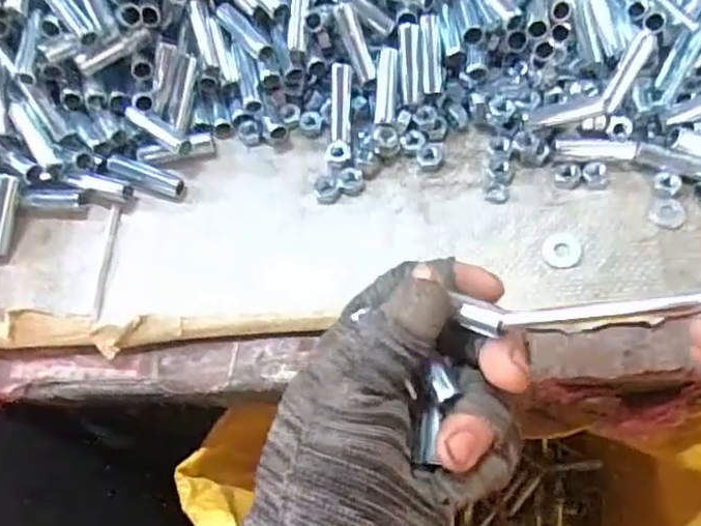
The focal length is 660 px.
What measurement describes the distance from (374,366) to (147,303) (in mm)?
150

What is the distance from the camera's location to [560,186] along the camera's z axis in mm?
346

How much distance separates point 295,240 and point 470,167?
0.339 feet

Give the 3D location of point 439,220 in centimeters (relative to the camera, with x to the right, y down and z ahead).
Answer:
(4.8, -2.3, 35.0)

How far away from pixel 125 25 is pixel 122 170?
76 mm

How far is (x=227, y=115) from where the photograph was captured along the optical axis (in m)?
0.38

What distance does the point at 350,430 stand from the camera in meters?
0.23

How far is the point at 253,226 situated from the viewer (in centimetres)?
35.8

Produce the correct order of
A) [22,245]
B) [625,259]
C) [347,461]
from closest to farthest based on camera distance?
[347,461], [625,259], [22,245]

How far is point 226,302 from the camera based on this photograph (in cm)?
33.5

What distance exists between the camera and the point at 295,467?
0.23 meters

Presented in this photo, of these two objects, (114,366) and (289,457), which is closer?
(289,457)

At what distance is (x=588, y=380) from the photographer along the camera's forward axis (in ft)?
1.02

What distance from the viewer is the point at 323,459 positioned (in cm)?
22.9

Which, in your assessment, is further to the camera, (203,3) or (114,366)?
(203,3)

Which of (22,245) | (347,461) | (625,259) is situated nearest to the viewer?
(347,461)

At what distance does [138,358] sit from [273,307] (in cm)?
7.3

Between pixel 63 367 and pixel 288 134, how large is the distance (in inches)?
6.70

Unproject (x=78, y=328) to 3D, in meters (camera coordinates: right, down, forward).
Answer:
(-0.135, 0.033, 0.330)

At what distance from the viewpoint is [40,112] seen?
1.175ft

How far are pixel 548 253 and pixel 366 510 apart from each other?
0.17 m

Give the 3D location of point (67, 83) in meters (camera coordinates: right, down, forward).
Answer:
(-0.152, -0.097, 0.359)
